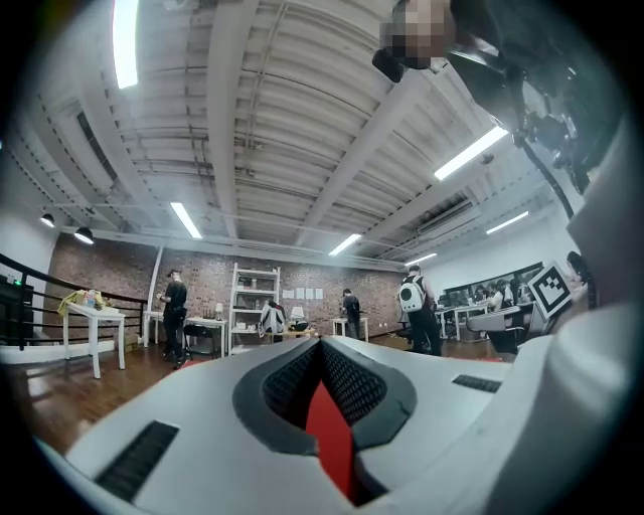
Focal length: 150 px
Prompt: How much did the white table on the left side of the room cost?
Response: The photo can't tell us what the table cost.

Prompt: Tell me if the ceiling at [301, 121] is nearer to the camera than 0.59 m. Yes or no?
Response: No.

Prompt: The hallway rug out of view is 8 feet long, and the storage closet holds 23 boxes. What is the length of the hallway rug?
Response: The hallway rug is 8 feet long.

Prompt: What is the Euclidean distance between the surface at [203, 254] and the ceiling at [301, 121]? [metres] Round it. Just the number.
Response: 3.8

Prompt: From the viewpoint of this shot, is the surface at [238, 296] under 7.6 m away? Yes or no?
Response: Yes.

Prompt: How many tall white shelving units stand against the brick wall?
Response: Just one

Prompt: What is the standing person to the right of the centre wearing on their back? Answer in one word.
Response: Backpack

